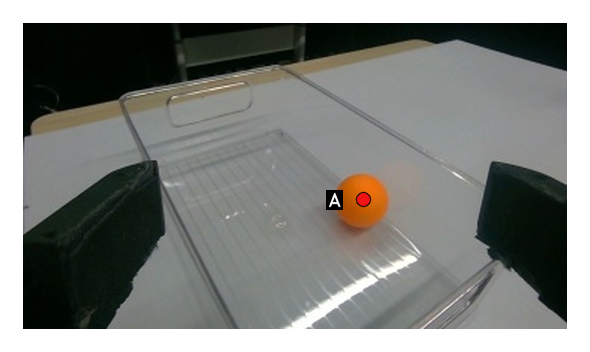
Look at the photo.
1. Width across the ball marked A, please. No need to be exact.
4 centimetres
